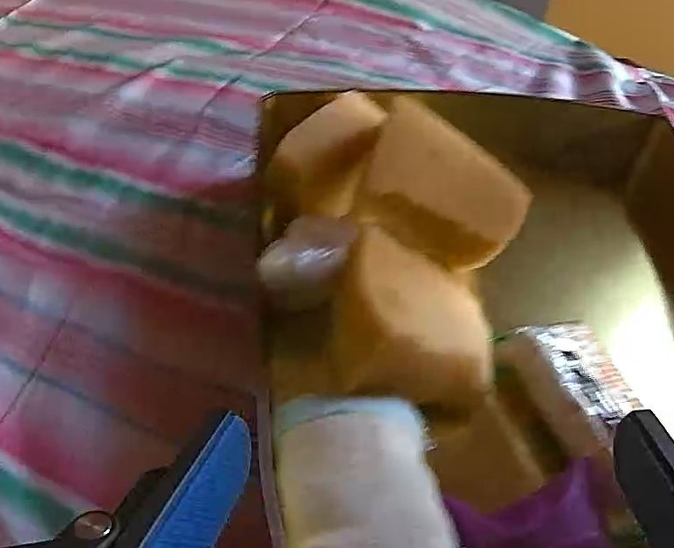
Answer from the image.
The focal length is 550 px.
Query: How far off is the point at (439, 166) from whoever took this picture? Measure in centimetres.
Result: approximately 22.9 centimetres
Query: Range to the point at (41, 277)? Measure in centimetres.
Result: approximately 24.9 centimetres
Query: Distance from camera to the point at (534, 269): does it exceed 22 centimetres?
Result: yes
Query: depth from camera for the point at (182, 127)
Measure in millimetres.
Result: approximately 337 millimetres
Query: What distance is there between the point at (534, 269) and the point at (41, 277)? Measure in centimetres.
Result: approximately 26.0 centimetres
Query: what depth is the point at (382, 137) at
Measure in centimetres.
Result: approximately 23.2 centimetres
